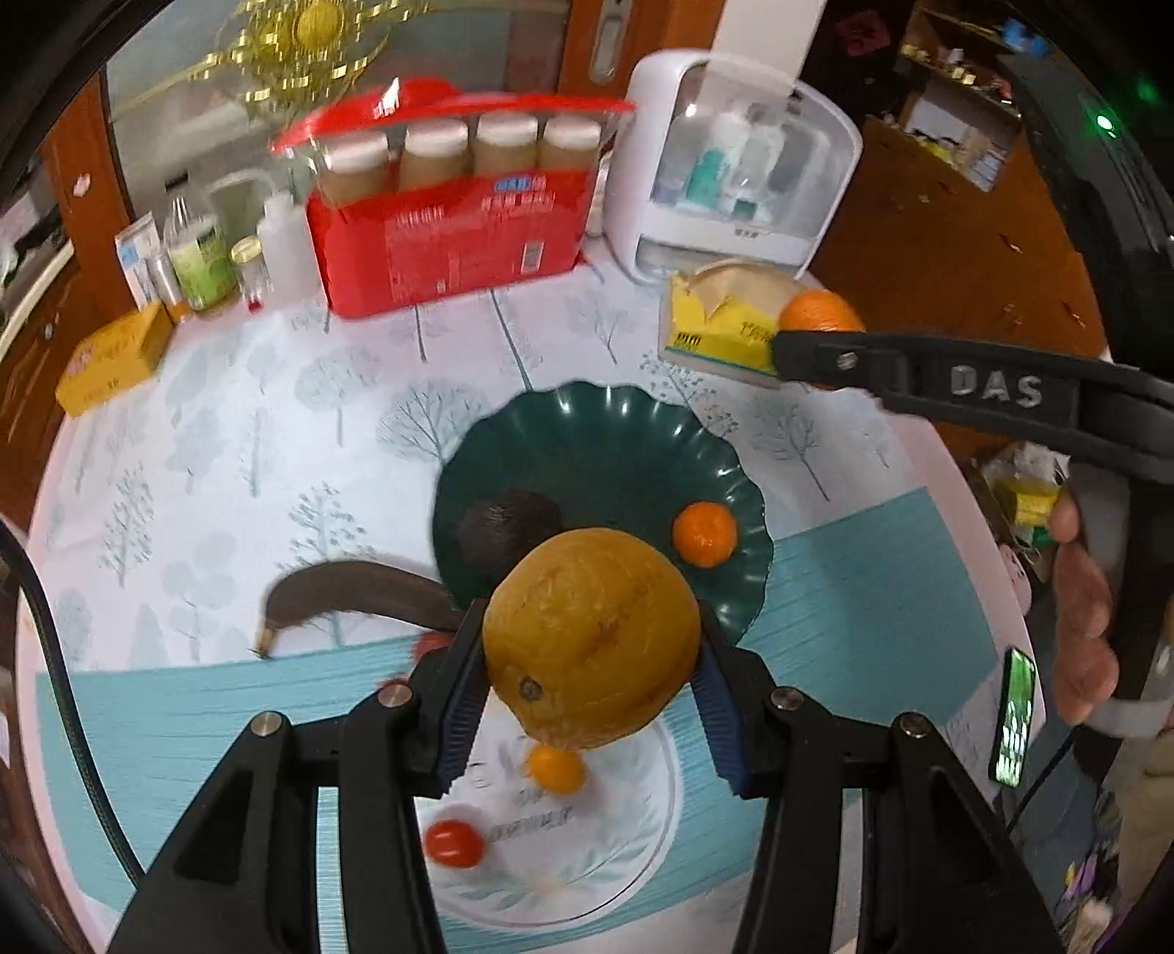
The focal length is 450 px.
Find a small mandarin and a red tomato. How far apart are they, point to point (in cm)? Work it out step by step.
Small mandarin: at (704, 535), depth ≈ 29.5 cm
Red tomato: at (454, 843), depth ≈ 18.8 cm
Gap in the image plane ≈ 22.6 cm
Depth gap = 29.5 - 18.8 = 10.7 cm
Straight-line distance = √(gap in the image plane² + depth gap²) = √(22.6² + 10.7²) = 25.0 cm
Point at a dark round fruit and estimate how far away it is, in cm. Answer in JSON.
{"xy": [505, 520], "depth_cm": 25.4}
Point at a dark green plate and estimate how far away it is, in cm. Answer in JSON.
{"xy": [610, 434], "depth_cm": 36.0}
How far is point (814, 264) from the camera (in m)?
1.799
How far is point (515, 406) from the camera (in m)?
0.341
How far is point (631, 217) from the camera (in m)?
0.419
